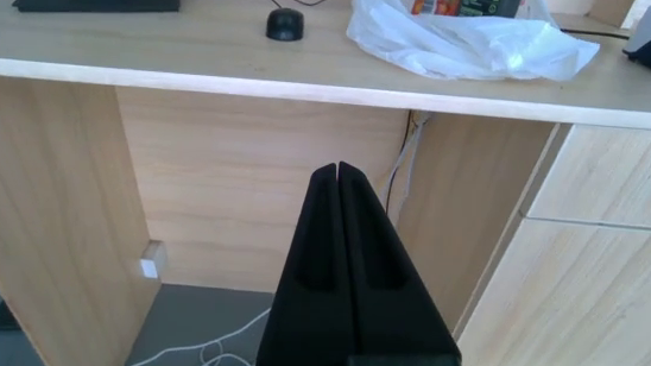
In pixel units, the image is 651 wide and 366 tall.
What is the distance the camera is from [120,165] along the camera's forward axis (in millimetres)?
887

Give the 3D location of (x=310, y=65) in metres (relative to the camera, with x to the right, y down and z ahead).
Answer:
(-0.019, -0.129, 0.433)

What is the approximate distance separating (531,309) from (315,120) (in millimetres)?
554

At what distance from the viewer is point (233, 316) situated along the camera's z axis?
116.1 centimetres

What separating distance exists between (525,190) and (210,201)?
766mm

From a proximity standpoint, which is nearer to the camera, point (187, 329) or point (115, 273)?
point (115, 273)

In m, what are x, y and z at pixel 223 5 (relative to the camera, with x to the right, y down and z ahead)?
(-0.164, -0.281, 0.612)

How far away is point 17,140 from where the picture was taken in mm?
574

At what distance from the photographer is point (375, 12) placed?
0.473 m

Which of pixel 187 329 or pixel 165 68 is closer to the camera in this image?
pixel 165 68

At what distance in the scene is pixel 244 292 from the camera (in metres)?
1.213

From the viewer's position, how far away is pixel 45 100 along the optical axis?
62.8cm

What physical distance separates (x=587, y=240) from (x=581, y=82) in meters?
0.205

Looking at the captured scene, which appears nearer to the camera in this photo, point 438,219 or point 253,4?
point 253,4

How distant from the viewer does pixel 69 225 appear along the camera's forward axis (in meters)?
0.719

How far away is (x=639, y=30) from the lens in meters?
0.568

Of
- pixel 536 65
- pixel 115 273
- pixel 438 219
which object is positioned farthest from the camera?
pixel 115 273

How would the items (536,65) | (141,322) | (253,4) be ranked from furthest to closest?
(141,322) > (253,4) > (536,65)

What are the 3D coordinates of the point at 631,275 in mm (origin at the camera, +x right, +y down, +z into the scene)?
(427, 129, 558)

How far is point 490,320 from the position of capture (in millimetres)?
619

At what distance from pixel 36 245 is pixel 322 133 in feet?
1.967

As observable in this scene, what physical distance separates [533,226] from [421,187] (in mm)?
377

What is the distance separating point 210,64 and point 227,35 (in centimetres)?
10.5
